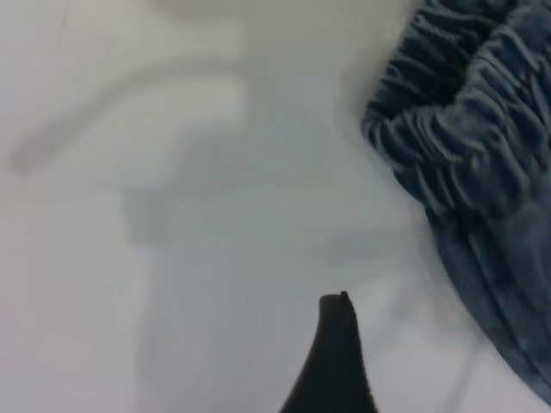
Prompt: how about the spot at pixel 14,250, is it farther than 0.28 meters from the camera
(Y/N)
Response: N

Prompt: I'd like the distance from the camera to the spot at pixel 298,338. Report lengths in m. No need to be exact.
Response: 0.18 meters

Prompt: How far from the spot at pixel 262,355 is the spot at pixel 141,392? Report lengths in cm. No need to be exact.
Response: 4 centimeters

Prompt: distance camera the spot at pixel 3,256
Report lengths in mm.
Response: 166 millimeters

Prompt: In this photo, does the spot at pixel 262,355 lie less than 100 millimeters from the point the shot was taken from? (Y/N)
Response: N

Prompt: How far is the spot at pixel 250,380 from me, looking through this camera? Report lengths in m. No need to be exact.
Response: 0.18 meters

